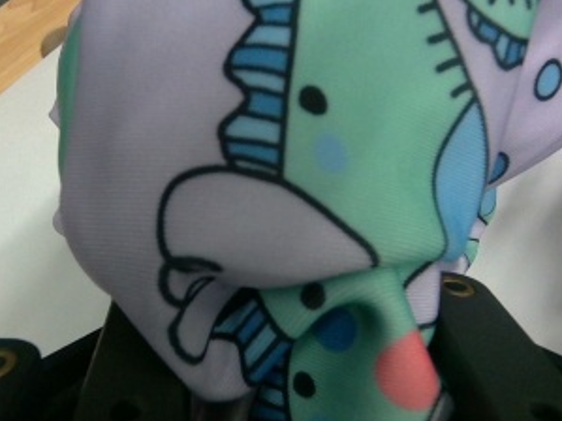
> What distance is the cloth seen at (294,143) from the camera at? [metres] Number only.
0.054
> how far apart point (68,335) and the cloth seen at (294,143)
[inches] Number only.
9.4
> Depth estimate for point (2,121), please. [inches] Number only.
11.2
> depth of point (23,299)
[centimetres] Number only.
23.9
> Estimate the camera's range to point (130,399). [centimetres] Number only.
5.7
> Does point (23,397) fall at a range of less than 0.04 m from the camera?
Nope
